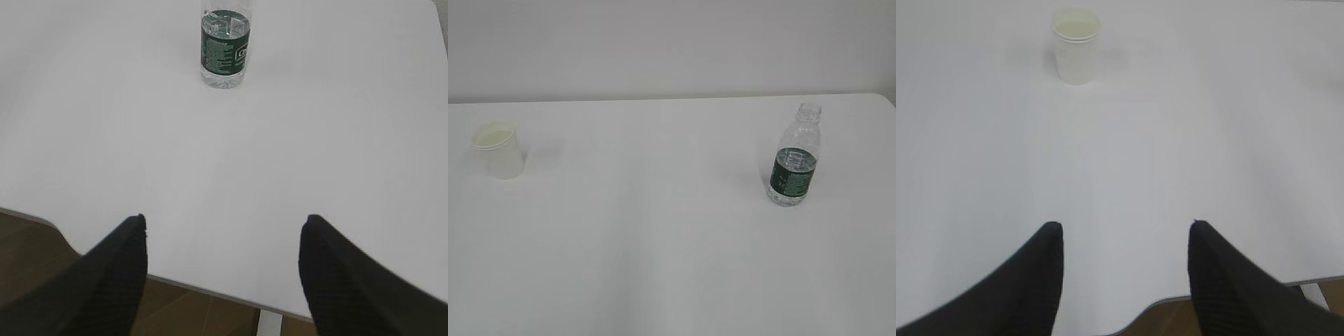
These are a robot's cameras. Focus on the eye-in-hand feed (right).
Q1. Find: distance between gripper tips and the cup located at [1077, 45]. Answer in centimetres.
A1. Approximately 37.4 cm.

